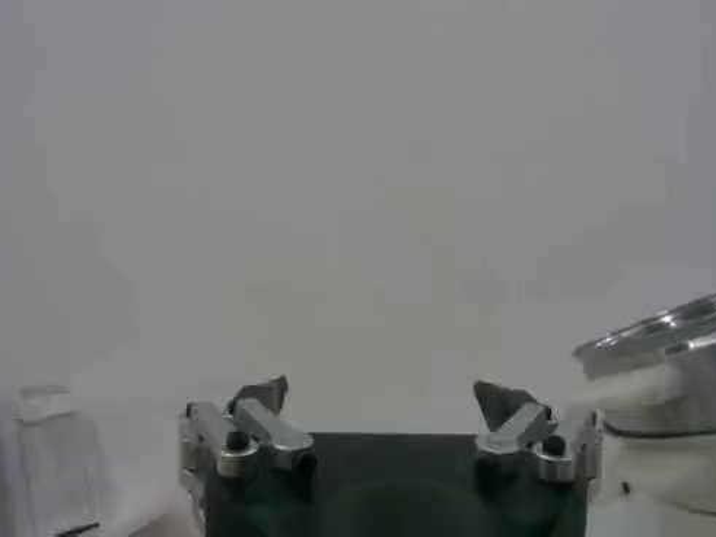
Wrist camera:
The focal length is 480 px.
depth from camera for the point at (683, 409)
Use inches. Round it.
13

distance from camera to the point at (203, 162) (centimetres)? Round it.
72

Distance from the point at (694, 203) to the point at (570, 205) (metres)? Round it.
0.21

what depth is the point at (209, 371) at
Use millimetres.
686

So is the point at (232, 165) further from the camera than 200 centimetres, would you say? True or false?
false

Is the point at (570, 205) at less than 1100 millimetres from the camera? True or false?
true

